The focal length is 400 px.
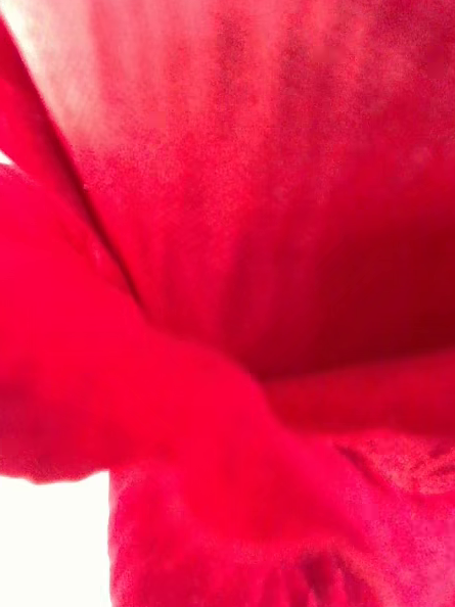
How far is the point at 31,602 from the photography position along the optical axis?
11.6 centimetres

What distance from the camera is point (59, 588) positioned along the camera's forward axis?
0.114m

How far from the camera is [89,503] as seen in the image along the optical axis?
105 mm

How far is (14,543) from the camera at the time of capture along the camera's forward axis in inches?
4.30

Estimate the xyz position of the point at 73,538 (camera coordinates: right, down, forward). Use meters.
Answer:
(-0.042, 0.065, 0.108)

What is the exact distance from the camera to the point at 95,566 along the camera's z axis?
0.366ft

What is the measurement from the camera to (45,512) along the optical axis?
0.106 metres

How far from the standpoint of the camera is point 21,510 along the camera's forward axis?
106mm

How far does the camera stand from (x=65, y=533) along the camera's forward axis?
108mm

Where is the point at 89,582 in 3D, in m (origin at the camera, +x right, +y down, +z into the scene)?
(-0.040, 0.081, 0.113)

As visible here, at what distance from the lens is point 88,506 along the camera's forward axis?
4.13 inches
